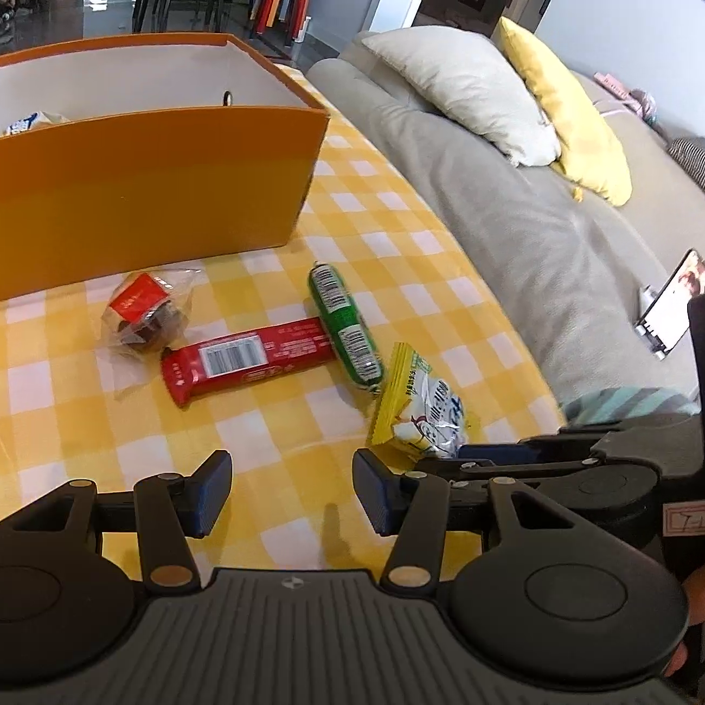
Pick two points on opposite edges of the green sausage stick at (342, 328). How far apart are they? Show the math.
Physical size ≈ 2.1 cm
Edge pixels: (328, 335), (362, 320)
Size in the image = √((362 - 328)² + (335 - 320)²) = 37 px
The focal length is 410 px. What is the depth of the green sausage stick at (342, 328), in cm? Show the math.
Distance = focal length · physical size / size in the image = 410 · 2.1 / 37 = 23.3 cm
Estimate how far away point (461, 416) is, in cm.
22.7
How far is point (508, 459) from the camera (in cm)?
18.3
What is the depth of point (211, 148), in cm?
20.0
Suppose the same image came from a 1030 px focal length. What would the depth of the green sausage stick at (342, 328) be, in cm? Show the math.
Distance = focal length · physical size / size in the image = 1030 · 2.1 / 37 = 58.5 cm
